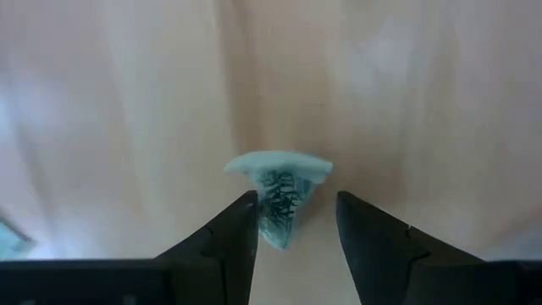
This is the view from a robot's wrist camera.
the point at (448, 156) range from camera (m): 0.10
estimated depth of the point at (288, 147) (m): 0.11
measured depth of the point at (216, 197) (m): 0.12
distance from camera to the point at (372, 256) (m): 0.08
distance the point at (525, 202) to the point at (448, 156) (m): 0.03
the point at (372, 256) to the point at (274, 142) dist (m): 0.05
the point at (520, 138) depth (m): 0.10
